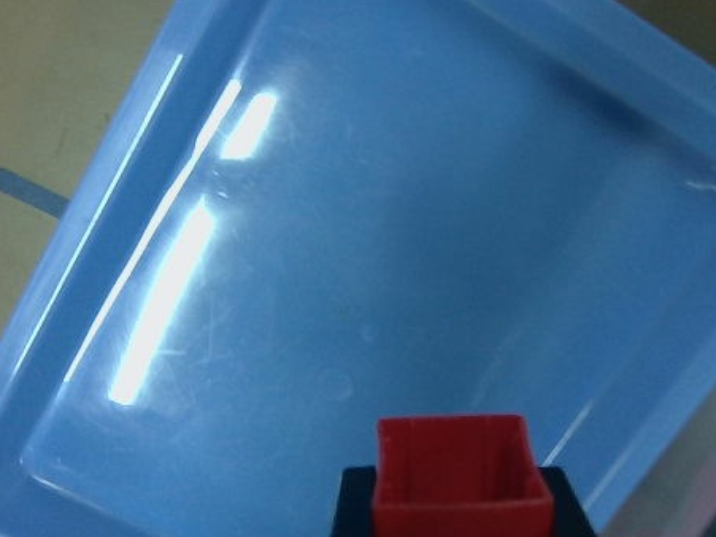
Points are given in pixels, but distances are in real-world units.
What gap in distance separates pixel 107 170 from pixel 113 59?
0.05 meters

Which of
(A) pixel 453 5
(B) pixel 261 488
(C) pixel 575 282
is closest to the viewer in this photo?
(A) pixel 453 5

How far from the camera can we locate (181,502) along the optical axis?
35.5 cm

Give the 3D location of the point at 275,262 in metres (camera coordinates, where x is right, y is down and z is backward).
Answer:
(-0.036, -0.002, -0.320)

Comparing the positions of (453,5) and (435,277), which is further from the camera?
(435,277)

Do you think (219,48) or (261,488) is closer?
(219,48)

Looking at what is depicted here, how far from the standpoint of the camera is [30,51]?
0.30 meters

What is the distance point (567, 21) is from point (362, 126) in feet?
0.29

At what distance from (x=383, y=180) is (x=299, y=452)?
0.436 feet

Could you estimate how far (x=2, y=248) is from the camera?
32.0 centimetres

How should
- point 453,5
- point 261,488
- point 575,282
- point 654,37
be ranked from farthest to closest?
point 261,488 → point 575,282 → point 453,5 → point 654,37

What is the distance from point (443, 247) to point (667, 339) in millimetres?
107

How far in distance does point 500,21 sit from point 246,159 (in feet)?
0.39

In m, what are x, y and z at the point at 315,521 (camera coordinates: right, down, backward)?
(-0.020, 0.121, -0.356)

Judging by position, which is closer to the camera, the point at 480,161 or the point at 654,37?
the point at 654,37

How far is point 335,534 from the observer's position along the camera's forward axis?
0.13 m

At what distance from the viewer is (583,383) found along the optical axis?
0.33 meters

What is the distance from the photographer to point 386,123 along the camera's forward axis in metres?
0.30

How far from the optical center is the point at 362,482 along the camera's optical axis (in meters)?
0.15

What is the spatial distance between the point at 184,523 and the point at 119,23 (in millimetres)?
228

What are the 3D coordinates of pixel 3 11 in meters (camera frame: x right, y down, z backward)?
(-0.139, -0.101, -0.294)

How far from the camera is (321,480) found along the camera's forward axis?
35.0 cm

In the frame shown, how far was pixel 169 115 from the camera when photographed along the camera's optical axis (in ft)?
0.93
